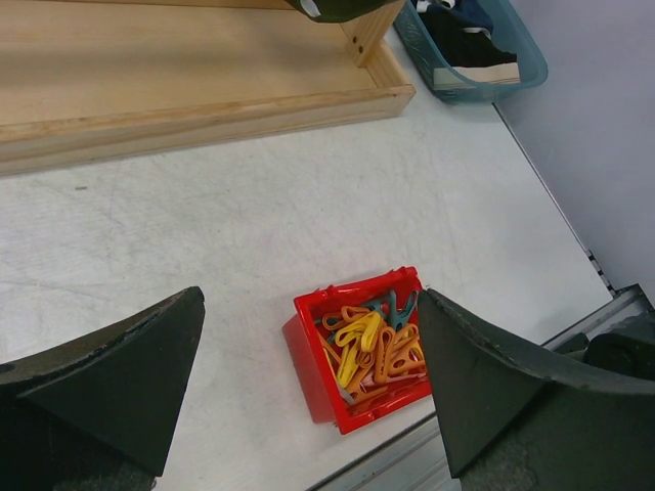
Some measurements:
<question>Tell me if the spot at pixel <187, 45> is farther away than the spot at pixel <312, 65>.</question>
<answer>Nope</answer>
<question>What distance is the spot at pixel <294, 18> from the camera at? Give it in cm.</question>
<answer>Around 62.5 cm</answer>
<question>i need the depth for the spot at pixel <336, 99>
Give it in cm.</question>
<answer>Around 51.9 cm</answer>
<question>Now find how far the spot at pixel <480, 152> is from the spot at pixel <187, 45>. Give it in cm.</question>
<answer>Around 48.5 cm</answer>
<question>What is the depth value of the spot at pixel <480, 152>? Give it in cm.</question>
<answer>Around 68.6 cm</answer>
<question>What distance separates the spot at pixel <312, 65> from the spot at pixel <336, 99>? Give it in cm.</question>
<answer>Around 11.7 cm</answer>
